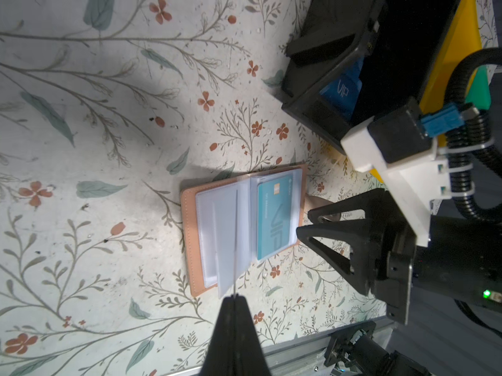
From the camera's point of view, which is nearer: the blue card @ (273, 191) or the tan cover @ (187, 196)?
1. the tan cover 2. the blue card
1
